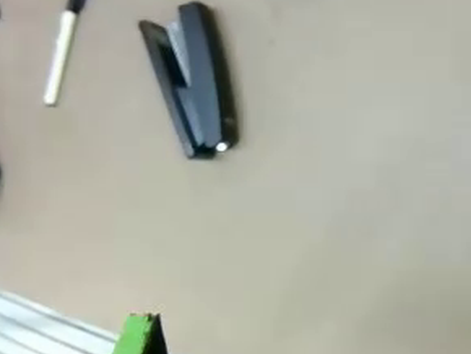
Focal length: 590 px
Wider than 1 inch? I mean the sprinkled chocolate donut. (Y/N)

I don't see a sprinkled chocolate donut.

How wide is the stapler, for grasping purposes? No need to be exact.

2 inches

